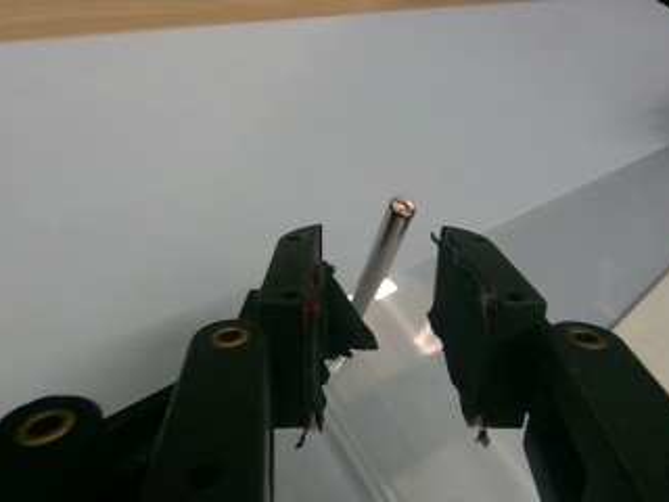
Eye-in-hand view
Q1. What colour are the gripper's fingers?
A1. Black

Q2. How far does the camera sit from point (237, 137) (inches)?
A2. 8.2 in

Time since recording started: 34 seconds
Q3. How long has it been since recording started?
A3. It has been 34 seconds since recording started.

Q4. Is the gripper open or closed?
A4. Open

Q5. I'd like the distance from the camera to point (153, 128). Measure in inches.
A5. 7.9 in

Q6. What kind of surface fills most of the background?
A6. A plain, pale grey-white surface

